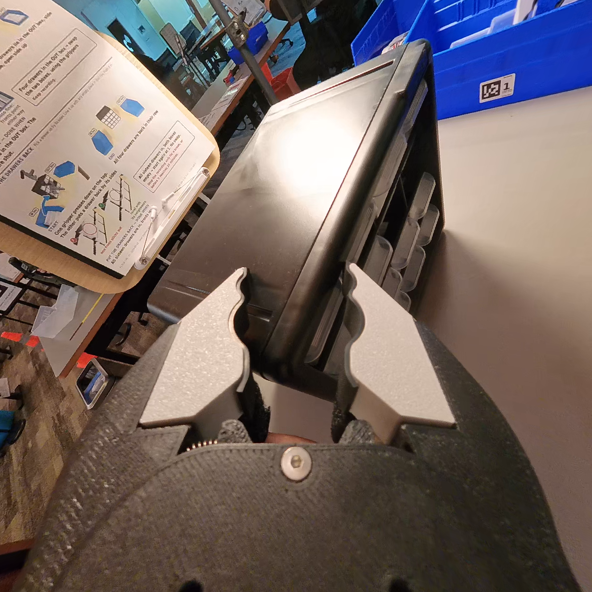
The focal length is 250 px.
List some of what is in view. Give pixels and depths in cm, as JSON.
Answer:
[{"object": "table", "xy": [512, 256], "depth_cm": 28.2}, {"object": "black cabinet", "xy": [288, 176], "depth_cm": 18.7}]

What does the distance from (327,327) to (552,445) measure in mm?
227

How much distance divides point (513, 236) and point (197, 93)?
4.973 m

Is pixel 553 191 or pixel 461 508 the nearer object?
pixel 461 508

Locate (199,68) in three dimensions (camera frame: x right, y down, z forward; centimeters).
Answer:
(-172.4, -404.9, 441.6)

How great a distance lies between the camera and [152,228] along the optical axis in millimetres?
413

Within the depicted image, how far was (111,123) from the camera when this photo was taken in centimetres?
36.5

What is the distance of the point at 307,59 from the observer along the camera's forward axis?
2.013 meters

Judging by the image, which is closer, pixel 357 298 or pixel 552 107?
pixel 357 298

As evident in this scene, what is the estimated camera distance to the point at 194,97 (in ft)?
12.367

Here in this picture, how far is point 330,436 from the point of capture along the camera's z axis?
29.1 centimetres

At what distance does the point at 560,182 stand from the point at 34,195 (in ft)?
2.146

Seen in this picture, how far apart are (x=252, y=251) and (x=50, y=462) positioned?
3.220 meters

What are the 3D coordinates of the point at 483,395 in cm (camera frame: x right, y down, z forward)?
(5.1, 2.7, 6.7)

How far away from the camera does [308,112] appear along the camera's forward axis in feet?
0.719

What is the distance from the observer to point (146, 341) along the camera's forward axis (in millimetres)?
2244

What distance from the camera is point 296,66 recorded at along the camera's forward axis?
2.088m

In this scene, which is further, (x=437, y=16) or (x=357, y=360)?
(x=437, y=16)
